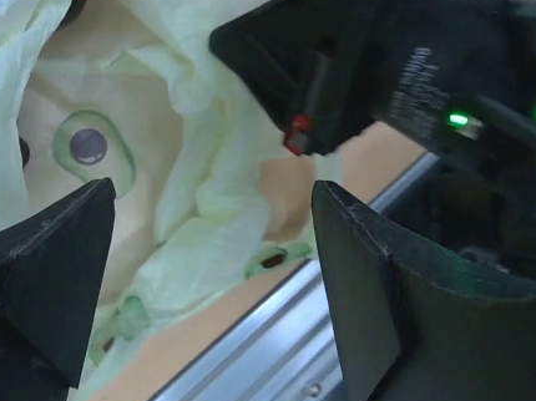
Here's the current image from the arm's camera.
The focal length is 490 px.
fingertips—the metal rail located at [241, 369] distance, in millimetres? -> Around 235 millimetres, I'd say.
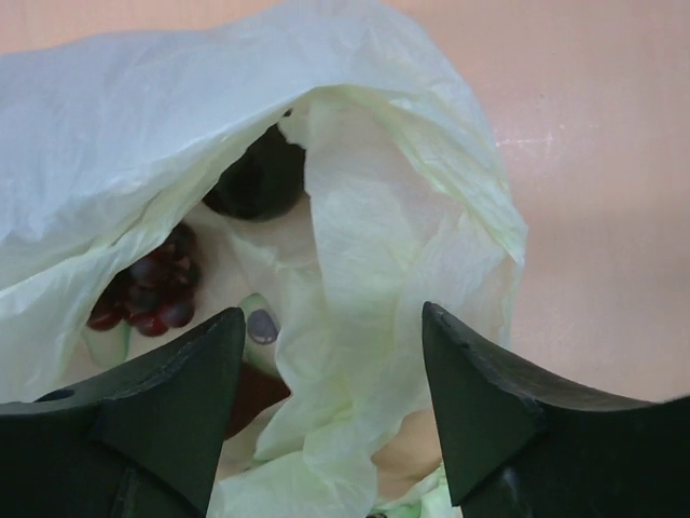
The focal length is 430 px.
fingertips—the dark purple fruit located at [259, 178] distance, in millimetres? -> Around 106 millimetres, I'd say.
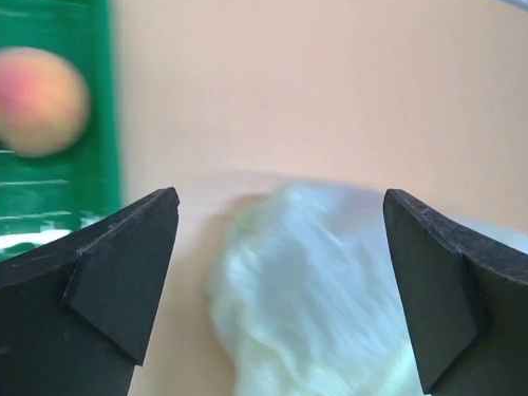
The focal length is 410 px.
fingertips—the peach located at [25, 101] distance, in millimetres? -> Around 219 millimetres, I'd say.
